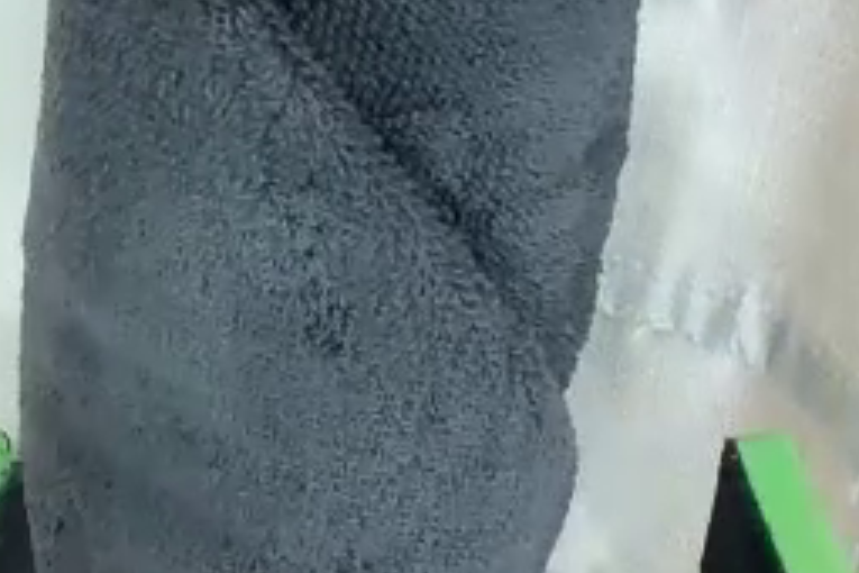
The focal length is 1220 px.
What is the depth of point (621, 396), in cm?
22.0
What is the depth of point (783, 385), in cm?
18.8
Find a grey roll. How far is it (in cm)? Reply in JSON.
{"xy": [321, 180], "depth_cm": 14.9}
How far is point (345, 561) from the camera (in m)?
0.173
